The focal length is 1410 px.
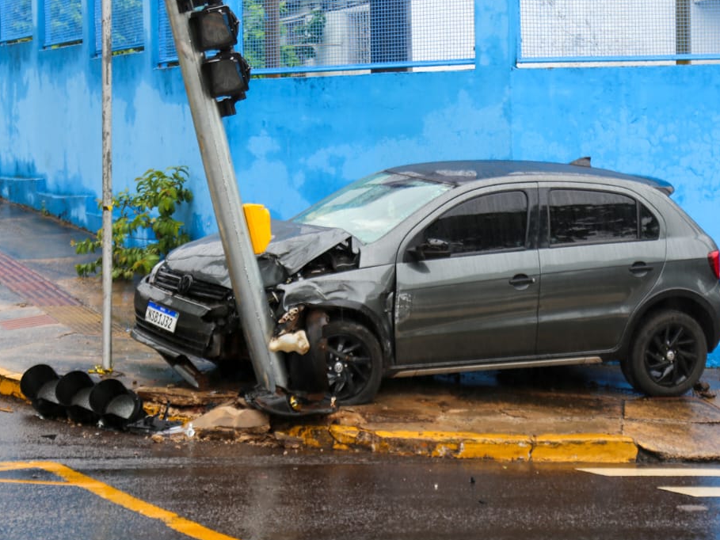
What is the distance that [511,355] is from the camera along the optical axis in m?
10.6

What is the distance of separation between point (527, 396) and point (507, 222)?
145 cm

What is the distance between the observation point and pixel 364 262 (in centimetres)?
1004

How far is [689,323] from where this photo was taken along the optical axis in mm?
11123

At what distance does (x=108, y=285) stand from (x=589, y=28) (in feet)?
17.3

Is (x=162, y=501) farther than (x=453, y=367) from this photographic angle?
No

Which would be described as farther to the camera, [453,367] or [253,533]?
[453,367]

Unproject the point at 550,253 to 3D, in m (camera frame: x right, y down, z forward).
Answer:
(1.44, -0.12, 10.59)

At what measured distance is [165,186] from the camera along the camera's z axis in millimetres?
14550

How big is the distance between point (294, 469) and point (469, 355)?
2.22 m

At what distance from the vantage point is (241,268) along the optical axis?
9.82 m

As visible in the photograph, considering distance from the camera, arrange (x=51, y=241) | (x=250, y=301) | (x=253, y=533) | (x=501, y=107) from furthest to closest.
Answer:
(x=51, y=241) > (x=501, y=107) > (x=250, y=301) > (x=253, y=533)

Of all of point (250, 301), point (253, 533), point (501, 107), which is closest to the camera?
point (253, 533)

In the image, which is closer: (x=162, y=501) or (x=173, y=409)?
(x=162, y=501)

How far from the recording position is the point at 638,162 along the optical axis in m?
13.3

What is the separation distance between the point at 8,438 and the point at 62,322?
3.53m

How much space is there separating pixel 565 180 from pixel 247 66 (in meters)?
2.66

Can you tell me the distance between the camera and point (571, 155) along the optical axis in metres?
13.3

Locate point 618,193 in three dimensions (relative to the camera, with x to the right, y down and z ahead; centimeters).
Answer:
(201, -60, 1093)

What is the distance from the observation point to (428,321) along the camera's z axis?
33.4 feet

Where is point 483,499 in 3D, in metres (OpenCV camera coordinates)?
(0.71, 1.31, 8.04)

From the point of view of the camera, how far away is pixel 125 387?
32.5ft

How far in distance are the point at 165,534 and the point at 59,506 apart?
2.63 feet
